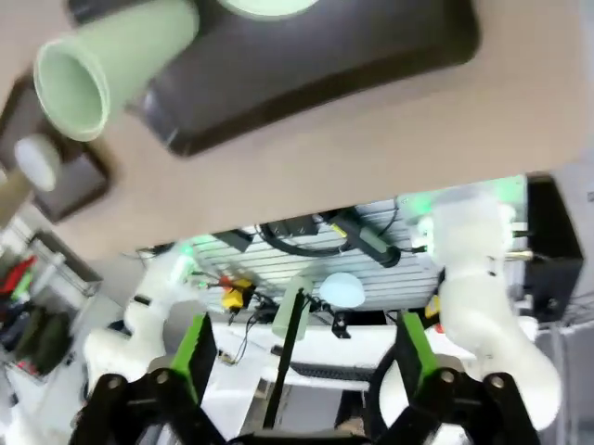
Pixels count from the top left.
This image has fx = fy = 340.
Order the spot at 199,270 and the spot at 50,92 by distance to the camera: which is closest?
the spot at 50,92
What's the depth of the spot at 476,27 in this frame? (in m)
approx. 0.221 m
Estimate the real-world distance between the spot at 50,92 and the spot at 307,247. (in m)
approx. 0.635 m
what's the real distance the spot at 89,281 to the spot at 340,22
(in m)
approx. 4.569 m
